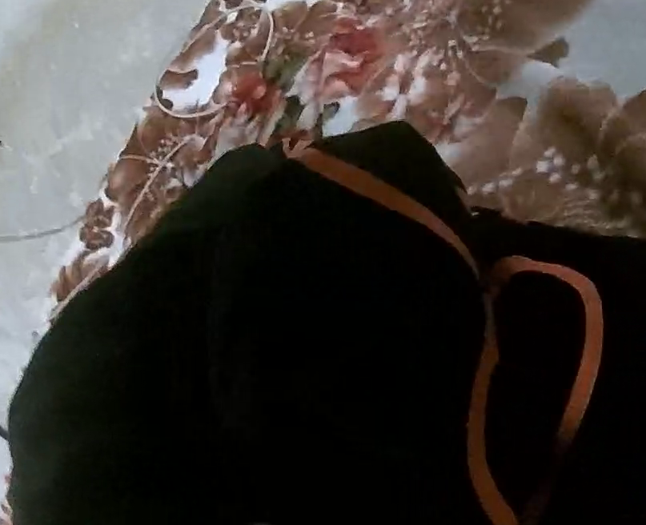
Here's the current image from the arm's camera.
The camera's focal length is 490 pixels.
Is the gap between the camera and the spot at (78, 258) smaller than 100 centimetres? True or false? true
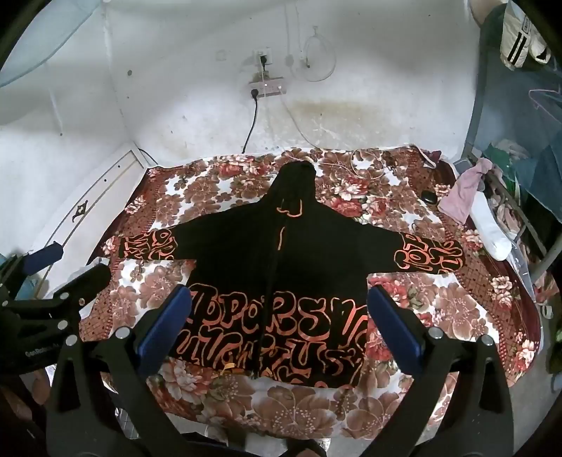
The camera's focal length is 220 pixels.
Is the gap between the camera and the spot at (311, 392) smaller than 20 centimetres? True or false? false
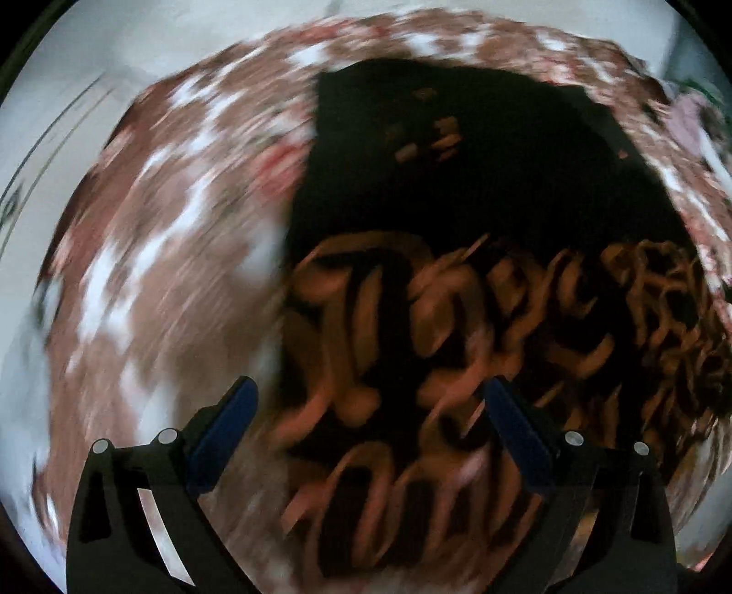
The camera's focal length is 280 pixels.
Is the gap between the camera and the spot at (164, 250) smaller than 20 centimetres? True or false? false
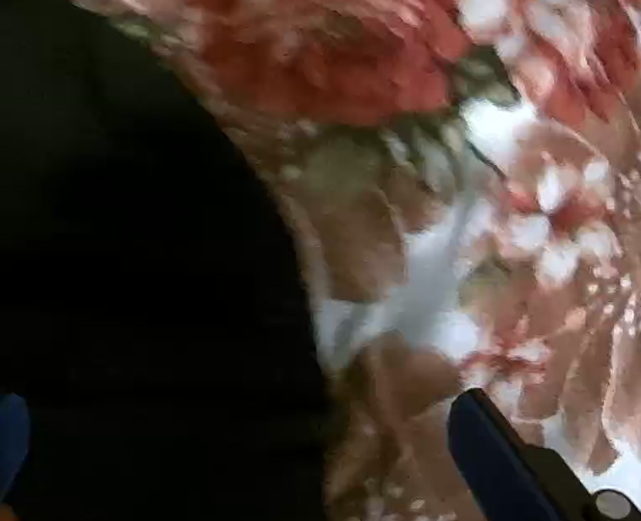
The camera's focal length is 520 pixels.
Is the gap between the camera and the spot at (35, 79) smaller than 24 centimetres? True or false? true
